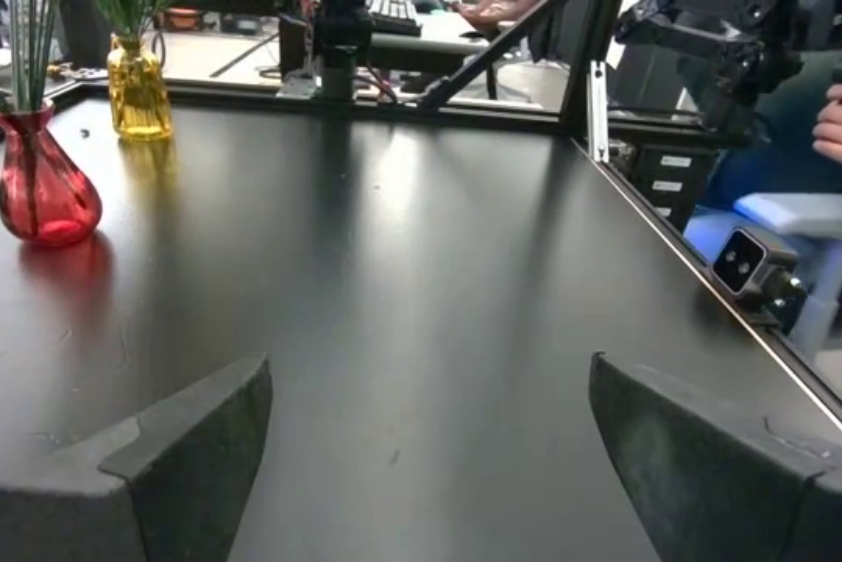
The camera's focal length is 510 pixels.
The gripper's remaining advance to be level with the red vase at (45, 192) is 10.9 inches.
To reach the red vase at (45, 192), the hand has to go left.
